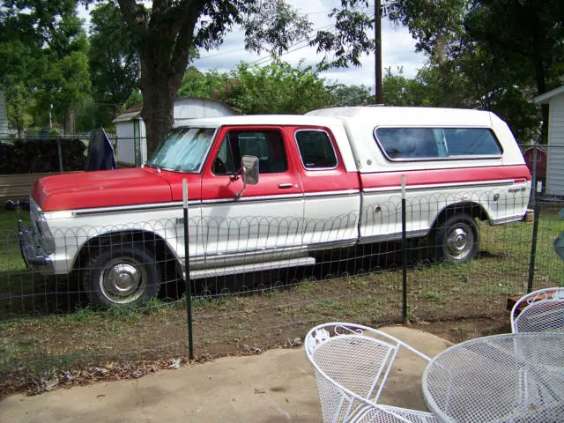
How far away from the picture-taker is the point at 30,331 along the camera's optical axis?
5328 millimetres

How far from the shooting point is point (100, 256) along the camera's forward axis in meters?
5.57

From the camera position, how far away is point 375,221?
702 cm

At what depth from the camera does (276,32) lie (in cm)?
1239

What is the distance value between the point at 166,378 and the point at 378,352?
197cm

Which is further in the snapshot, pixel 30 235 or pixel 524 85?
pixel 524 85

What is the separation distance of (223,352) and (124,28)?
7.32 metres

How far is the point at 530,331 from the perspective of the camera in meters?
3.65

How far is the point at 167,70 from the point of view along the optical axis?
10.1m

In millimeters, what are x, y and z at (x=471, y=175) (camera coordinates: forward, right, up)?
(7664, 2587, 486)

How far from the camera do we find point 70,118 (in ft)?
120

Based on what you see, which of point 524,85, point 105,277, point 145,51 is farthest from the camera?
point 524,85

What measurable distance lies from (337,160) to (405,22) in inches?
261

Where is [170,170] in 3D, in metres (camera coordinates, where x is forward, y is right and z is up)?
(6.35, -1.26, 0.46)

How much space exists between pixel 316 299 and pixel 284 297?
0.37 m

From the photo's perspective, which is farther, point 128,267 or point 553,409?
point 128,267

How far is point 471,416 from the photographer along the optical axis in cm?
258

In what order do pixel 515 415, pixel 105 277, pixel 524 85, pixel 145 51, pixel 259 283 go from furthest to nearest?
pixel 524 85 > pixel 145 51 > pixel 259 283 > pixel 105 277 > pixel 515 415

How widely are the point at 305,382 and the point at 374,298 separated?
7.31 ft

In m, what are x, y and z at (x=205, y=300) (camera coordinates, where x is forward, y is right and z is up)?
(6.14, -0.83, -0.98)

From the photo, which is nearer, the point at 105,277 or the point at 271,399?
the point at 271,399

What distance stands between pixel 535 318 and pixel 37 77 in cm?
2721

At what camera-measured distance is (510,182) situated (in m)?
7.98
